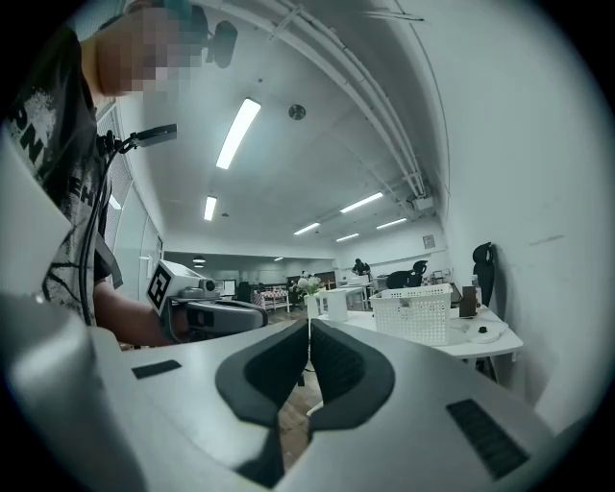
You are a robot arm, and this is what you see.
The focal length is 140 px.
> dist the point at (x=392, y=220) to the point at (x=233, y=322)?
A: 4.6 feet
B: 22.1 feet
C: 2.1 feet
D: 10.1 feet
B
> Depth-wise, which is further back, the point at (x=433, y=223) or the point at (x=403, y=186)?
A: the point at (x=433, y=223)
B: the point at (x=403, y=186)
A
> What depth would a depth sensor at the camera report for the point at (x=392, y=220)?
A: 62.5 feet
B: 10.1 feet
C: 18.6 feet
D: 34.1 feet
C
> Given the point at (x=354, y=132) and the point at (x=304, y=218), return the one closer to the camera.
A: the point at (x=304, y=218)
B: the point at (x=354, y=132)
B
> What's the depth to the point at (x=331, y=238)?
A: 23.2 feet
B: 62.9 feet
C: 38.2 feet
A
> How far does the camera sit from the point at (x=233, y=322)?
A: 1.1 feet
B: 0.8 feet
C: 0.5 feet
C
